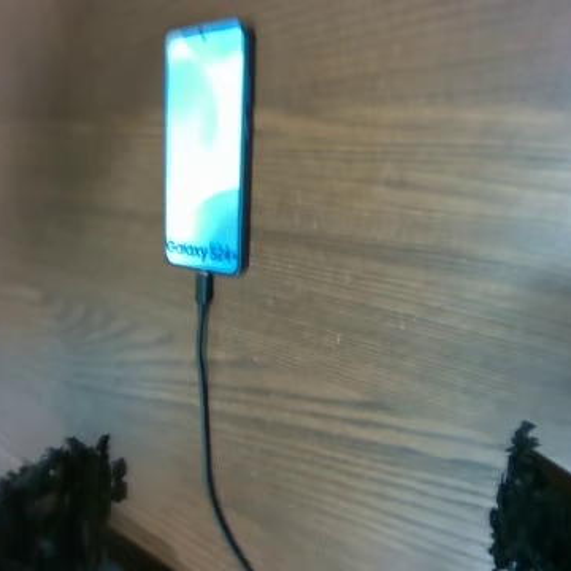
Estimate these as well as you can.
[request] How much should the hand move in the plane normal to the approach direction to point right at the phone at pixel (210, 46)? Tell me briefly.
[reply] Go 6.7 cm to the left and 7.3 cm up.
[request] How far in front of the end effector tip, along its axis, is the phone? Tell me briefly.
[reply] 29.5 cm or so.
